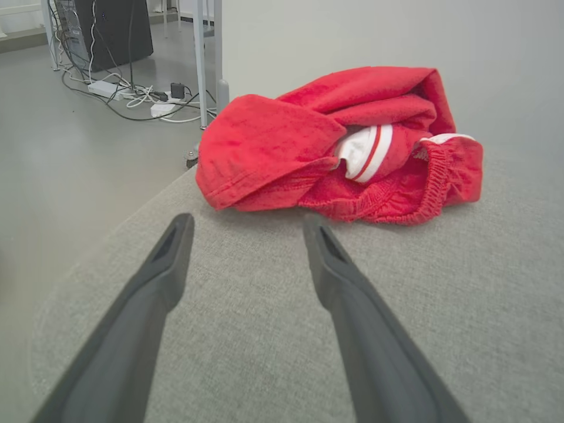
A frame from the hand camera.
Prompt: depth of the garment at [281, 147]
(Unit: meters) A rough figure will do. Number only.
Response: 0.22

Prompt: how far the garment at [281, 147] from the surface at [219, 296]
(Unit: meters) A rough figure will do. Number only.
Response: 0.12

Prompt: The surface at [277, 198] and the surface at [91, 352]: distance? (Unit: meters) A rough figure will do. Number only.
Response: 0.17

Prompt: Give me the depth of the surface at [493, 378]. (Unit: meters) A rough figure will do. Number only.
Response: 0.15

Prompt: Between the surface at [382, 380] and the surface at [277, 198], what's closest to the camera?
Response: surface at [382, 380]

